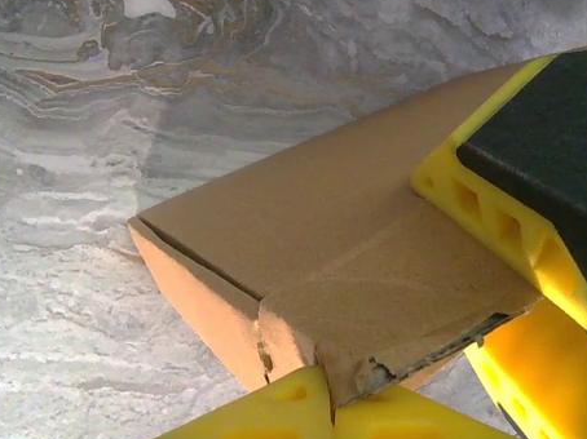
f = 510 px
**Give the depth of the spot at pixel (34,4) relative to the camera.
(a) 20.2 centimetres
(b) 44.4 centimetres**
a

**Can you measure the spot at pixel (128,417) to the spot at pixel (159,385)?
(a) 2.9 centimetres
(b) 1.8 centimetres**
b

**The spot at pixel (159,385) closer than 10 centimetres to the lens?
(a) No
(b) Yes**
a

